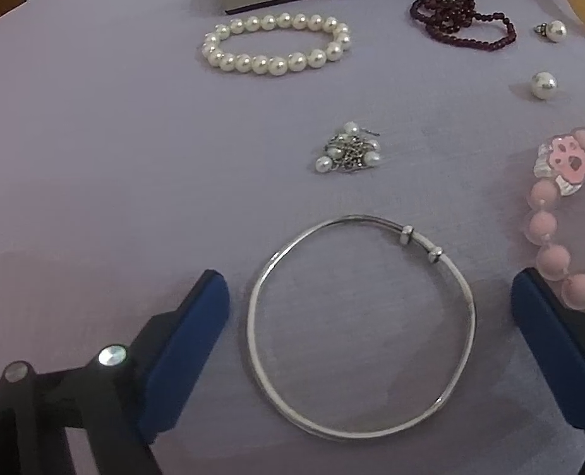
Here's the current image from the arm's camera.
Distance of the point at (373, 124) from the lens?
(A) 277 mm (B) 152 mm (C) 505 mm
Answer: B
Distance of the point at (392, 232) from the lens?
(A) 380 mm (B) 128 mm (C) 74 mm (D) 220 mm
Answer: B
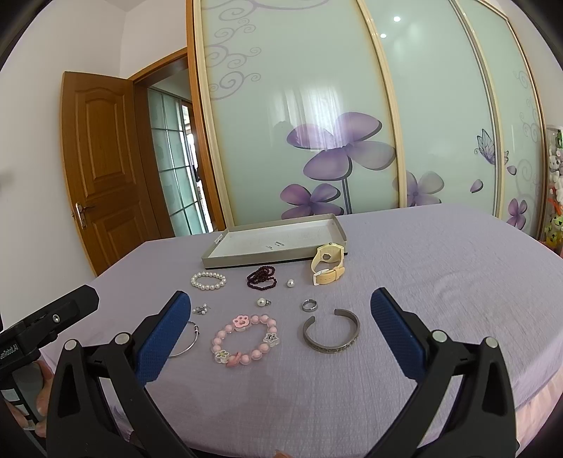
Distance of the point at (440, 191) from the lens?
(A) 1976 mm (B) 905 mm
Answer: B
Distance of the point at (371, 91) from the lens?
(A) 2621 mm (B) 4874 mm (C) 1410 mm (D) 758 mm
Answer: D
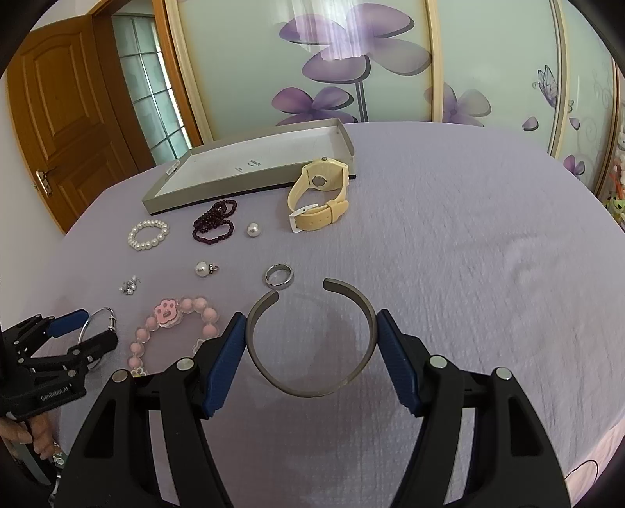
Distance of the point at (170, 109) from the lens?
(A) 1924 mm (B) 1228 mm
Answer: A
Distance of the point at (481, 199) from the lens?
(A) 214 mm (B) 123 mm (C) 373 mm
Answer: A
